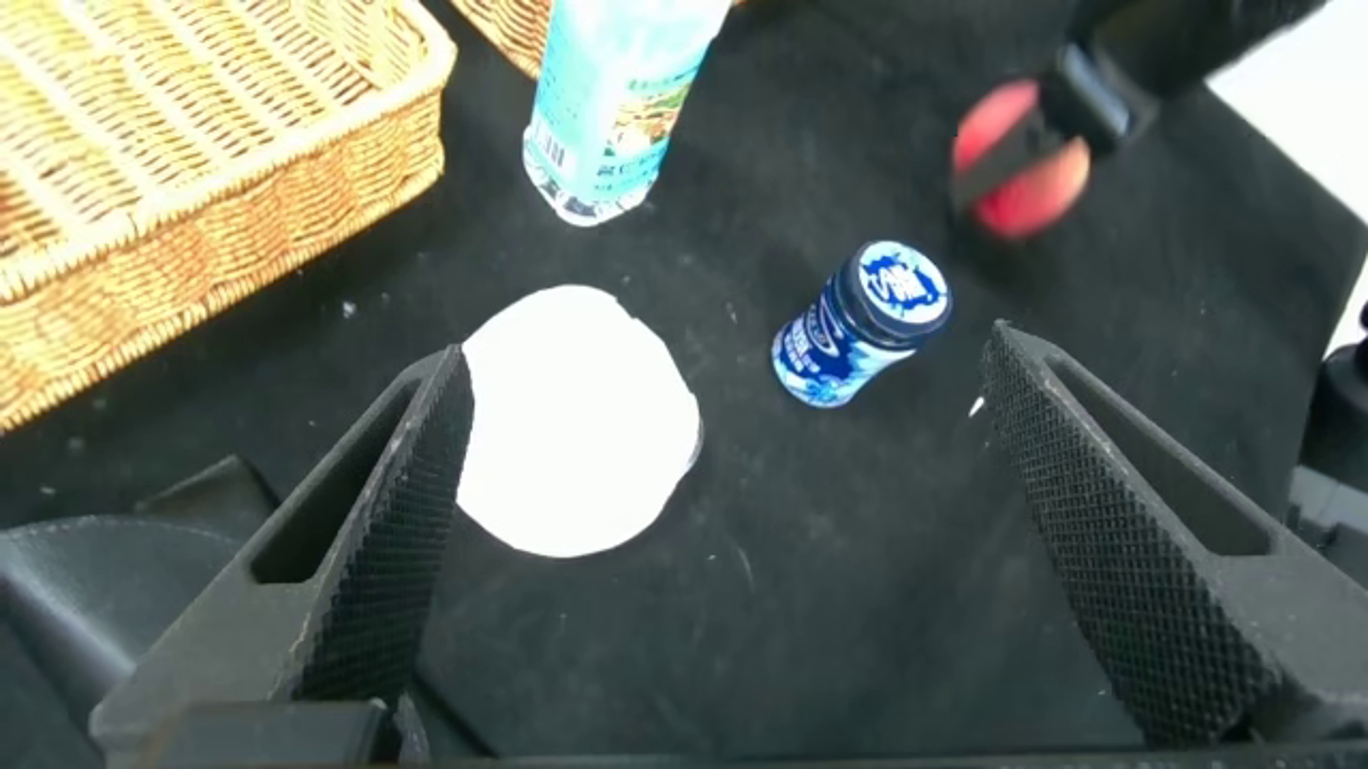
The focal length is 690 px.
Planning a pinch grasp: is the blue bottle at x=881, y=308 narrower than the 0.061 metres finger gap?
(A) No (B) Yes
B
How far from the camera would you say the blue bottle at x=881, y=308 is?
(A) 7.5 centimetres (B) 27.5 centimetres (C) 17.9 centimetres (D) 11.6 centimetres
B
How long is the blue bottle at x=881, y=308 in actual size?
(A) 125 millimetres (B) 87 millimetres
B
